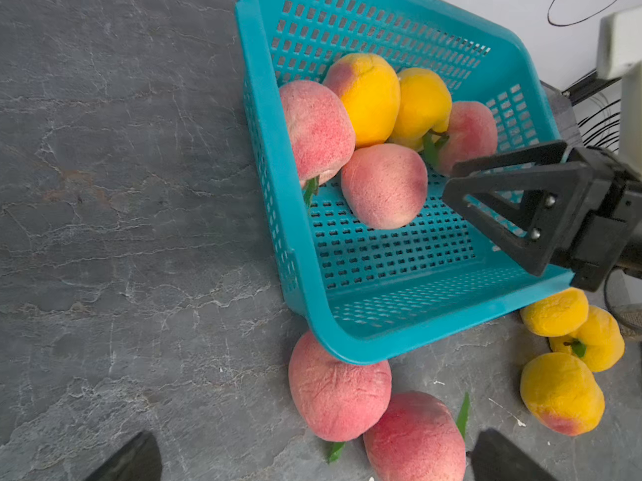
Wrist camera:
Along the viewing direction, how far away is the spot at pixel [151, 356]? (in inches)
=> 8.4 in.
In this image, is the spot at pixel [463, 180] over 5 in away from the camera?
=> Yes.
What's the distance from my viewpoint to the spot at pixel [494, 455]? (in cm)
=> 8.4 cm.
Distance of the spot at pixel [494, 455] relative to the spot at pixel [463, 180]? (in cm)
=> 19.1 cm.
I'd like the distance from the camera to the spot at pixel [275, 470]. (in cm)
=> 23.2 cm.
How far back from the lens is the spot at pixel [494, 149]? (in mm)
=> 370 mm.
